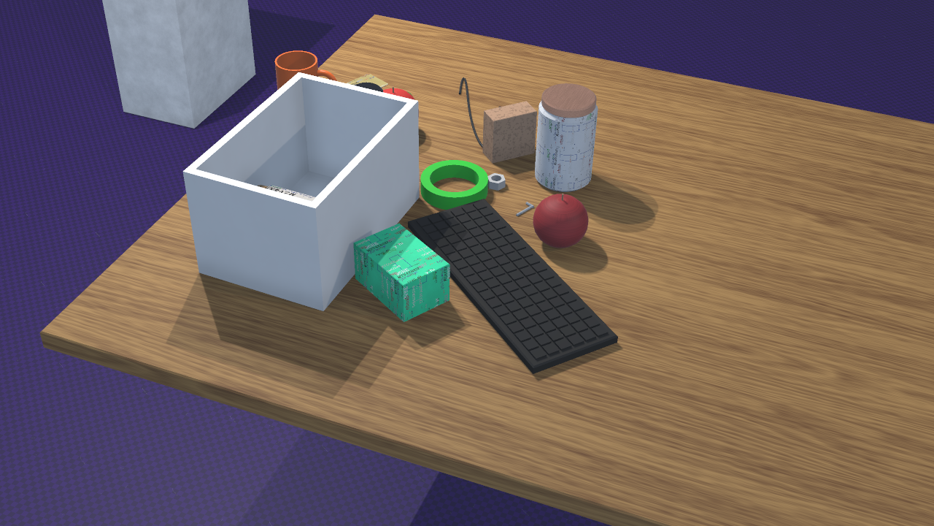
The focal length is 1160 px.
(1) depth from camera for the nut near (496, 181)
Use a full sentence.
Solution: The photo places the nut near (496, 181) at a depth of 1.80 m.
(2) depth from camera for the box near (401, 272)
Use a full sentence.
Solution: The photo places the box near (401, 272) at a depth of 1.53 m.
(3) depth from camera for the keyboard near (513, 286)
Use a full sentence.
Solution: The photo places the keyboard near (513, 286) at a depth of 1.59 m.
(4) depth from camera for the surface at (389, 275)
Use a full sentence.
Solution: The photo places the surface at (389, 275) at a depth of 1.53 m.
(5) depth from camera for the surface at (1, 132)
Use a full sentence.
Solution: The photo places the surface at (1, 132) at a depth of 3.28 m.
